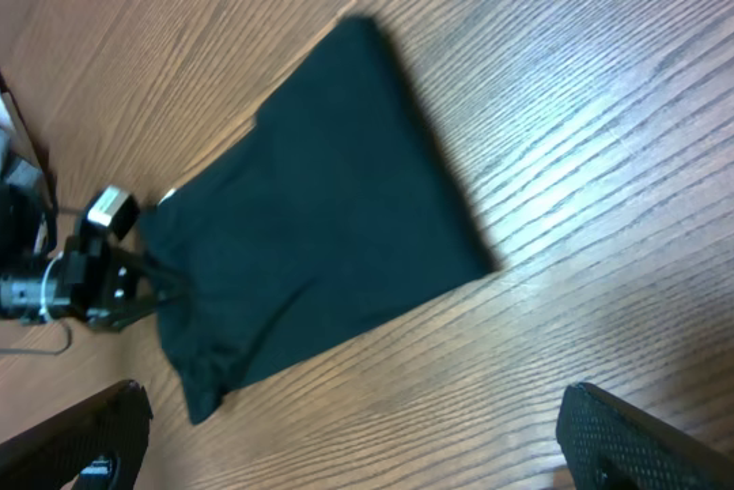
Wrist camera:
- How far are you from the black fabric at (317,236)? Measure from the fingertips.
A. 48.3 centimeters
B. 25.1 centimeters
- B.
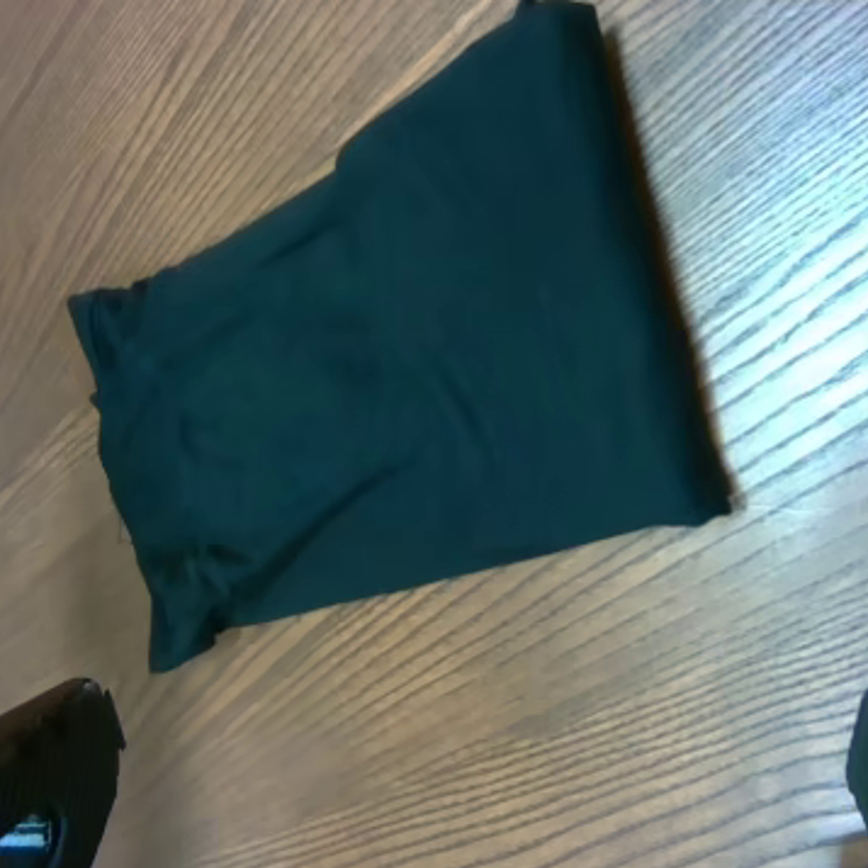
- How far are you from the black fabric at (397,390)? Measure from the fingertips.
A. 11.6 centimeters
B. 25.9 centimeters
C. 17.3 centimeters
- B.
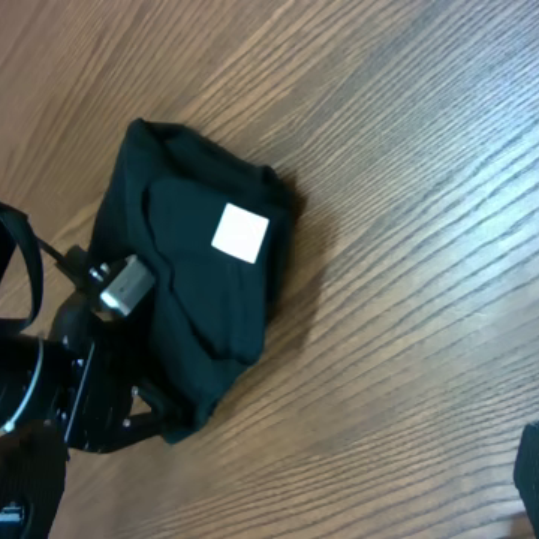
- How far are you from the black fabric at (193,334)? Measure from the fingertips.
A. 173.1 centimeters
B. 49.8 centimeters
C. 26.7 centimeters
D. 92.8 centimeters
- C.
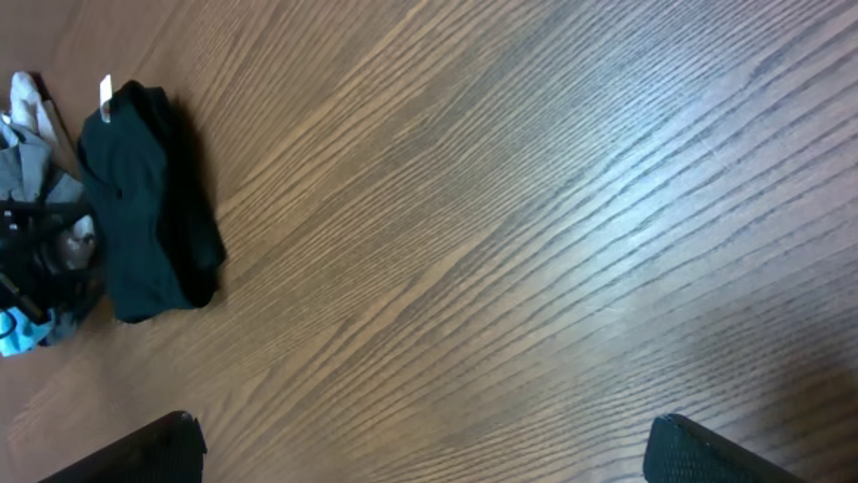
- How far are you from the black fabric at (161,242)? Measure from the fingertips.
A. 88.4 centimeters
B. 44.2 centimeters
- B.
